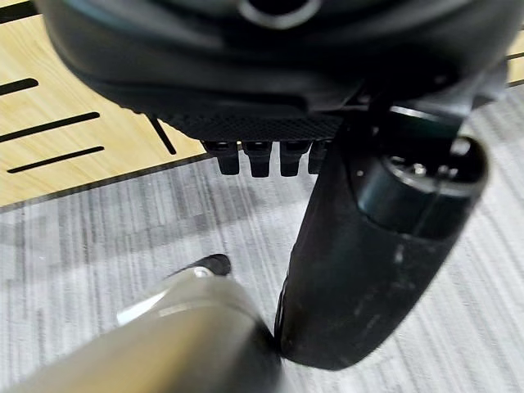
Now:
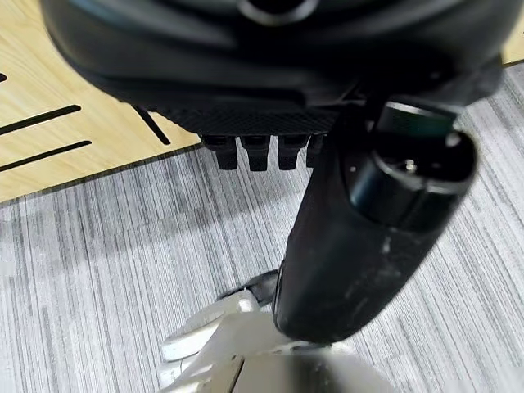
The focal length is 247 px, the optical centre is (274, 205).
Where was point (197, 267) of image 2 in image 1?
[195, 272]
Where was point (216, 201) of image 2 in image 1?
[216, 208]
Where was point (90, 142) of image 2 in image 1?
[103, 148]
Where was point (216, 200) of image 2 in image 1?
[216, 208]
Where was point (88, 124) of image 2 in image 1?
[104, 130]
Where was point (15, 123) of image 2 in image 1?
[39, 126]
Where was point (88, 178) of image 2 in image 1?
[94, 184]
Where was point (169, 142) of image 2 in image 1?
[175, 152]
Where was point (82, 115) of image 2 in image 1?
[100, 121]
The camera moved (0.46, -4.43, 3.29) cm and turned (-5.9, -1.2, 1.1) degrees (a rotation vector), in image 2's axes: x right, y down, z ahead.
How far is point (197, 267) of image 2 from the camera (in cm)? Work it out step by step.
In image 1: (195, 272)
Lens distortion: small
Corrected for the turn = (195, 272) rotated by (5.9, 1.2, -1.1) degrees = (203, 246)
Parallax in y = 246 − 267 = -21 px
Pixels from centre = 246 − 205 = 41 px
Depth = (focal length × move down − pixels from centre × move ahead) ÷ parallax = (247 × (-4.43) − 41 × 3.29) ÷ (-21) = (-1094.21 − 134.89) ÷ (-21) = -1229.1 ÷ (-21) = 58.5 cm
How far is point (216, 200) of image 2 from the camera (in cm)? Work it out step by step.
In image 1: (216, 208)
Lens distortion: small
Corrected for the turn = (216, 208) rotated by (5.9, 1.2, -1.1) degrees = (221, 184)
Parallax in y = 184 − 200 = -16 px
Pixels from centre = 184 − 205 = -21 px
Depth = (focal length × move down − pixels from centre × move ahead) ÷ parallax = (247 × (-4.43) − (-21) × 3.29) ÷ (-16) = (-1094.21 − (-69.09)) ÷ (-16) = -1025.12 ÷ (-16) = 64.1 cm
